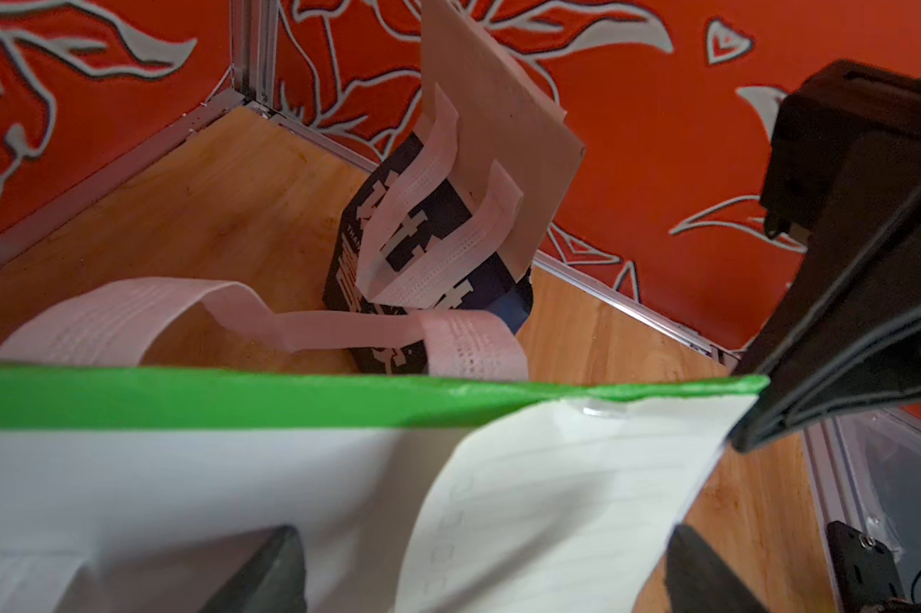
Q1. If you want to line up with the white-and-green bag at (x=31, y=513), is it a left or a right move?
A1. left

